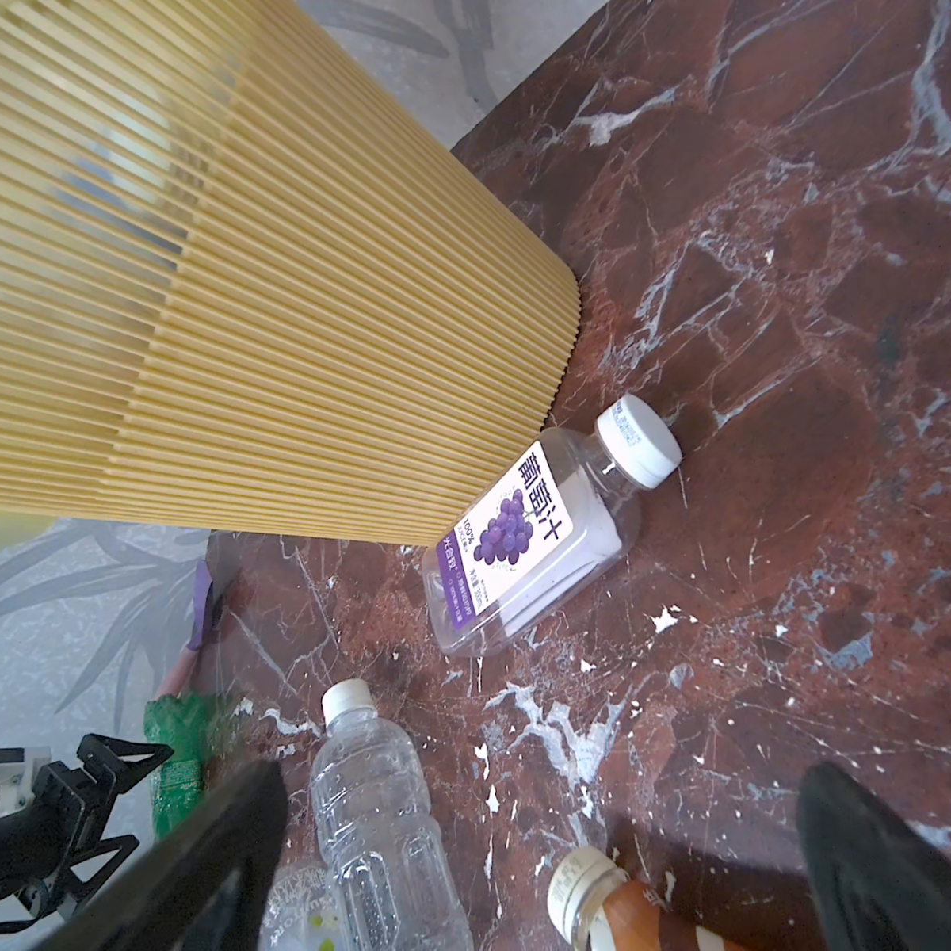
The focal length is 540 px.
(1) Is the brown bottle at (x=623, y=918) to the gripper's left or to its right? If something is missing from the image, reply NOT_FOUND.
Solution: right
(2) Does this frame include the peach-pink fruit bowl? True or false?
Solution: false
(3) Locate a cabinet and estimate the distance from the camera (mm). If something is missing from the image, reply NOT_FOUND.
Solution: NOT_FOUND
